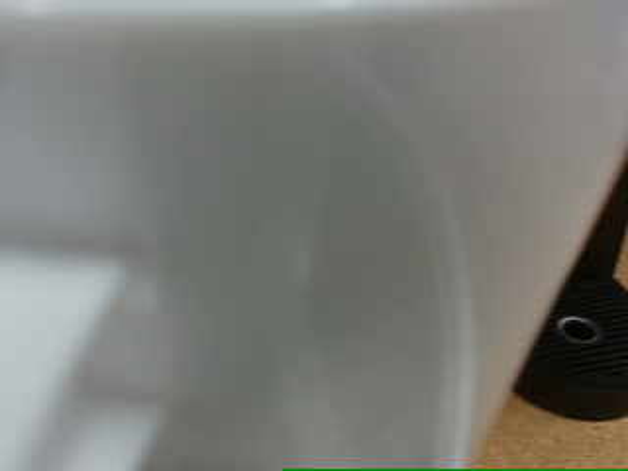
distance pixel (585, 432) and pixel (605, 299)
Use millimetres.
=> 113 mm
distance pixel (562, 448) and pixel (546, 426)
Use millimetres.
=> 18 mm
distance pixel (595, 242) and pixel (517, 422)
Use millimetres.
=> 153 mm
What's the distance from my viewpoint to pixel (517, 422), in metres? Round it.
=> 0.40 m
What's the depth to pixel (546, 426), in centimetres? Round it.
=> 40 cm
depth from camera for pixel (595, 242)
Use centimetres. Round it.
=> 46 cm
